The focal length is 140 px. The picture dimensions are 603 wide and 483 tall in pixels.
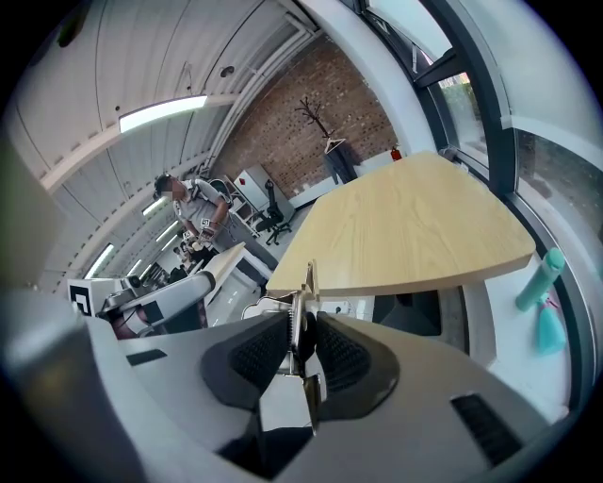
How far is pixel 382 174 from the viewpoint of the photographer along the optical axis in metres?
0.515

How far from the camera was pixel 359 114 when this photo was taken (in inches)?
70.21

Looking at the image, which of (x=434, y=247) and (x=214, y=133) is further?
(x=214, y=133)

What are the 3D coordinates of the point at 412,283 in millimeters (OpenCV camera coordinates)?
(169, 63, 183)

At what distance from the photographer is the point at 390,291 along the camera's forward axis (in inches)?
8.43

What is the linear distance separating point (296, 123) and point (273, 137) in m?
0.588

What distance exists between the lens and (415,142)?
0.993 metres

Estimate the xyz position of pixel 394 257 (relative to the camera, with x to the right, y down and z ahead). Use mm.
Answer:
(168, 27, 233)

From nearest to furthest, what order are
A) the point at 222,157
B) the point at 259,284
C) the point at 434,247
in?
1. the point at 434,247
2. the point at 259,284
3. the point at 222,157

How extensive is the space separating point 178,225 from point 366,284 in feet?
21.964

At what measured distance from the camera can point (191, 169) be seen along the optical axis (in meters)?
3.396

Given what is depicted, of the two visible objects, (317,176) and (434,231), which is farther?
(317,176)

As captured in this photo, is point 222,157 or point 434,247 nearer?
point 434,247

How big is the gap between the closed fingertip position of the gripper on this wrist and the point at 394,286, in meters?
0.184

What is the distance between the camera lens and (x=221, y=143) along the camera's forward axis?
2.835m

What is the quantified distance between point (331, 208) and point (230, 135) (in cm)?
378.9

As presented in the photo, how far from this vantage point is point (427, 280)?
167 mm

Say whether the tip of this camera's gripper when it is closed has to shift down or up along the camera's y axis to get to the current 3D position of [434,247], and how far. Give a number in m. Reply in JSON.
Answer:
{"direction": "up", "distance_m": 0.044}

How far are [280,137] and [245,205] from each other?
227.2 centimetres

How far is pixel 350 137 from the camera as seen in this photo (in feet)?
6.921

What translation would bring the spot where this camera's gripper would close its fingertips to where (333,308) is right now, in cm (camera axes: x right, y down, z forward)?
(24.8, 46.3, 93.9)

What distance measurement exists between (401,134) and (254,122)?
2793 mm

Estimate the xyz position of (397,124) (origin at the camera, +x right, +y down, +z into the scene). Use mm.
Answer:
(1106, -1365, 1199)

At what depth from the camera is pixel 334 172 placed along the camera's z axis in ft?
7.781

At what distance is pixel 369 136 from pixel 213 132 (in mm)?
3604

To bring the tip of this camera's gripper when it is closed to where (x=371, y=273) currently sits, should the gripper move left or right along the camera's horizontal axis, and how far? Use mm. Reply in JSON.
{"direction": "right", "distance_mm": 134}

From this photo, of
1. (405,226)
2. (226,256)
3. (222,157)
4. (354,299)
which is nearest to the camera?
(405,226)
